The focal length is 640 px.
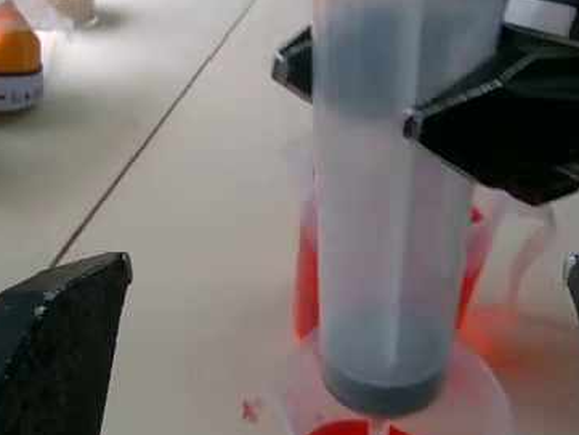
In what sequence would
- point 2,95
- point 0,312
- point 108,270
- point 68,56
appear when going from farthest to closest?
point 68,56 → point 2,95 → point 108,270 → point 0,312

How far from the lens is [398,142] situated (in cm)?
13.0

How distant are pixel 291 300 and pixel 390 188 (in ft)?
0.697

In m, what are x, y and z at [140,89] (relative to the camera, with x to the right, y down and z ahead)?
(-0.119, -0.103, 0.506)

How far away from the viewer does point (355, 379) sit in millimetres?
177

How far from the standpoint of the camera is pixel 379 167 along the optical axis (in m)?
0.135

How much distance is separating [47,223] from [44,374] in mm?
328

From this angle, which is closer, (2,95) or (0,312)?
(0,312)

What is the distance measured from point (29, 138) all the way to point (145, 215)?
118 mm

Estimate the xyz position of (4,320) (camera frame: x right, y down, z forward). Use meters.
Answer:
(-0.033, 0.012, 0.071)

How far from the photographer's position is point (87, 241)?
36.8cm

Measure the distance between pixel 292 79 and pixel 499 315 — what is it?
9.52 inches

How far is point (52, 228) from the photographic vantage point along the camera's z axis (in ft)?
1.225

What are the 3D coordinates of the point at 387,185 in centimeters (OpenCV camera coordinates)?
(2.1, -0.7, 13.7)

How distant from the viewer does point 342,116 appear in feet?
0.433

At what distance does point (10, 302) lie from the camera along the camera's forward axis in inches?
2.96

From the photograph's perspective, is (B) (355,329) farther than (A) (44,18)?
No

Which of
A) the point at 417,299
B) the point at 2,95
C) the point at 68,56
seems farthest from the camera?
the point at 68,56

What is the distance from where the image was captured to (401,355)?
16.9 centimetres

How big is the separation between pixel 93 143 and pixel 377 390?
32.8cm

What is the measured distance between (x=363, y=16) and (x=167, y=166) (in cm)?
32.5

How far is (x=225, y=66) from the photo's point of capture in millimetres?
548
